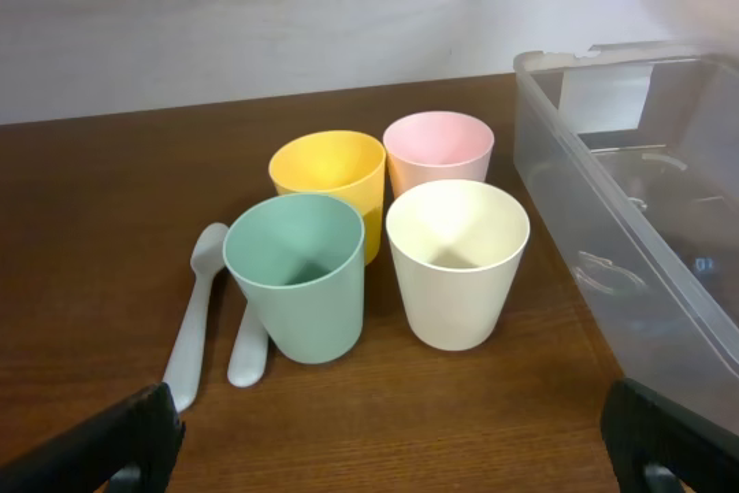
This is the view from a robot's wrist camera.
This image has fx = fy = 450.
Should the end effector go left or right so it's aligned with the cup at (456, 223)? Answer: right
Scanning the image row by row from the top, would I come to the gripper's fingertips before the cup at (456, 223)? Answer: no
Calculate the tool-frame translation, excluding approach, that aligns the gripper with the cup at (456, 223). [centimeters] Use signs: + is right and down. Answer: +3.8, +3.7
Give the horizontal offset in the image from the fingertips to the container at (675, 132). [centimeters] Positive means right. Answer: +26.6
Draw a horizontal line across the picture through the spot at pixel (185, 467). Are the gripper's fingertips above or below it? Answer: above
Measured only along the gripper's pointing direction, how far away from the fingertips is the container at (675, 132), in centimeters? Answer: 35.4
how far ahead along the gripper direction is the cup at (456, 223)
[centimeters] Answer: 18.5
